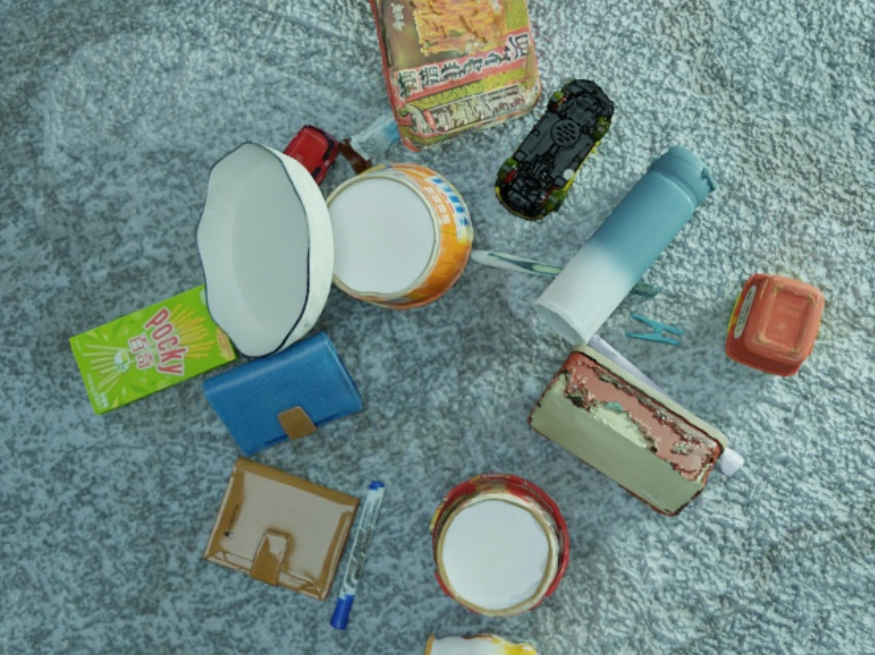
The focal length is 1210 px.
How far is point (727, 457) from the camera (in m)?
1.18
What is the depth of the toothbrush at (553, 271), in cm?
121.4
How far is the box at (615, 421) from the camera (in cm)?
113.7
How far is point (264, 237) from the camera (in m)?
1.14
